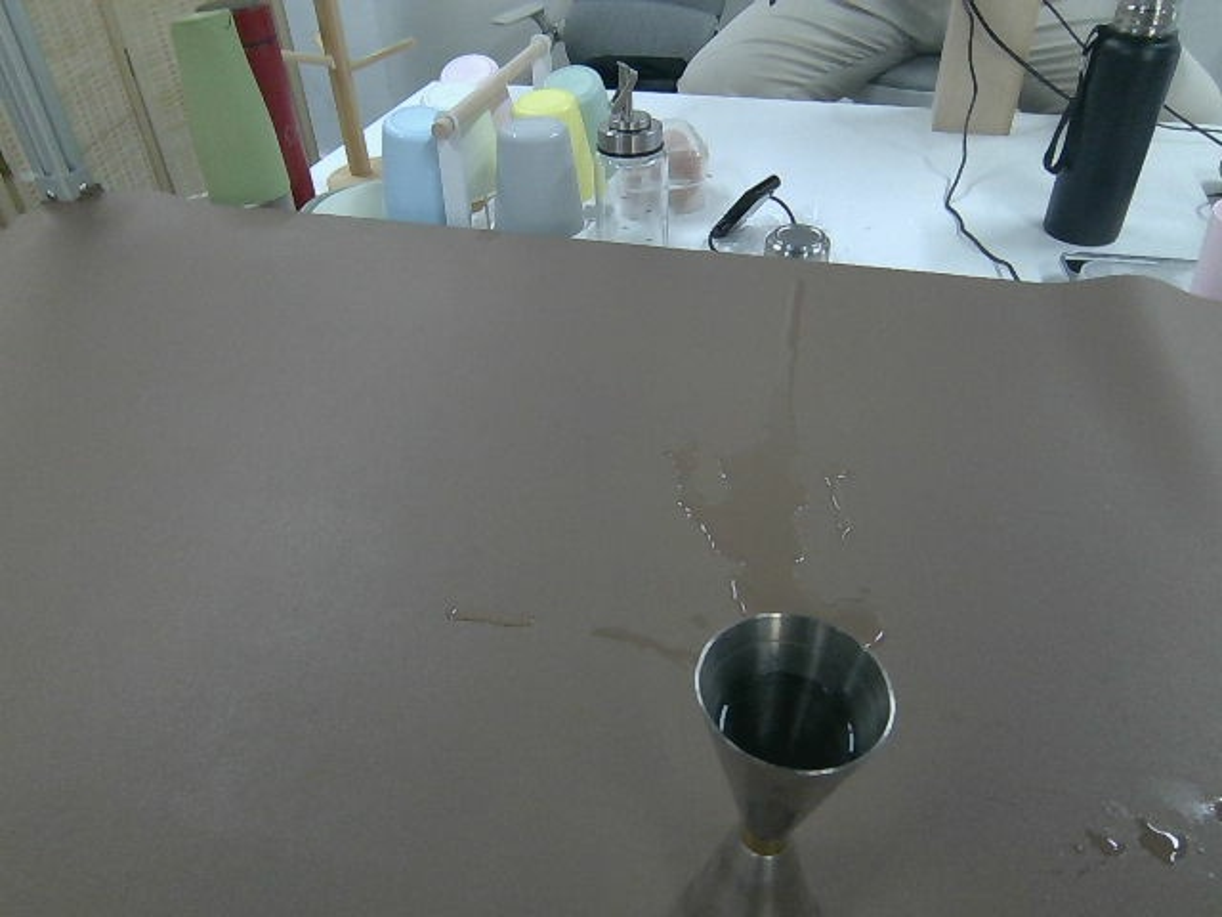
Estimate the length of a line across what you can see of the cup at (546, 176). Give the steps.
Physical size ~ 6.2 cm
Edge pixels: (497, 176), (575, 176)
Size in the image = 575 - 497 = 78 px
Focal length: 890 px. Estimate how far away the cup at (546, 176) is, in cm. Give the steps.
Distance from the camera = focal length * physical size / size in the image = 890 * 6.2 / 78 = 70.7 cm
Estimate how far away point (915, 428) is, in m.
0.48
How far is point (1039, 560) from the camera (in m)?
0.40
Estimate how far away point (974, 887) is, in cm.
28.9
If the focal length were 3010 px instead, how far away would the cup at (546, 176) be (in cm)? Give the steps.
Distance from the camera = focal length * physical size / size in the image = 3010 * 6.2 / 78 = 239.3 cm
